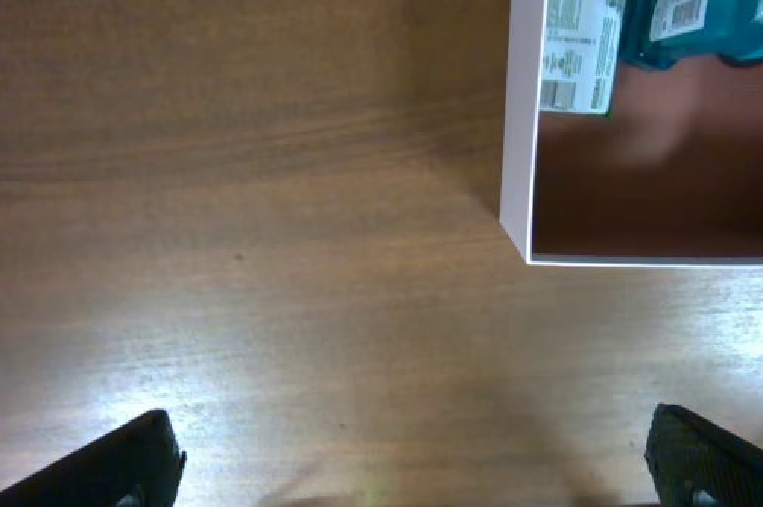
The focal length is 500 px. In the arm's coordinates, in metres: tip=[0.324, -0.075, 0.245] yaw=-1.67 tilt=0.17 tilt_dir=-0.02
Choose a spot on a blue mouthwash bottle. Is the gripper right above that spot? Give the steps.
Blue mouthwash bottle: at (740, 23)
Spot straight below the gripper: (424, 206)
Offset right in the picture ≈ 0.121 m
Offset up in the picture ≈ 0.096 m
Picture right, in the arm's axes = (cos(yaw), sin(yaw)) = (cos(-1.67), sin(-1.67)) = (-0.099, -0.995)
Picture up, in the arm's axes = (-sin(yaw), cos(yaw)) = (0.995, -0.099)
Move = offset right * picture right + offset up * picture up = 0.121 * (-0.099, -0.995) + 0.096 * (0.995, -0.099) = (0.084, -0.130) m
New position = tip + move = (0.324, -0.075) + (0.084, -0.130) = (0.408, -0.205) m
Distance to move = sqrt(0.084^2 + (-0.130)^2) = 0.155 m
Lined up (within 0.02 m)? 0.155 >= 0.02, so no
